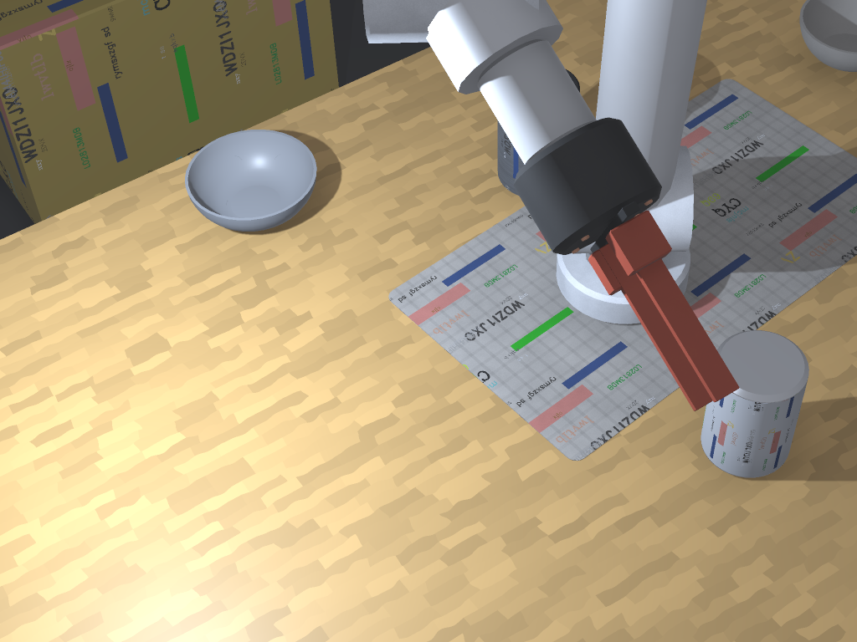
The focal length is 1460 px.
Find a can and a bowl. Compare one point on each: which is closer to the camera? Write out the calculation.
Can: pixel (758, 407), depth ≈ 114.0 cm
Bowl: pixel (251, 179), depth ≈ 146.8 cm
Comparison: 114.0 < 146.8
Closer: can
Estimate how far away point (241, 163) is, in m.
1.468
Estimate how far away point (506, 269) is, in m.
1.380
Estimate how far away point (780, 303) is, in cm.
134.0
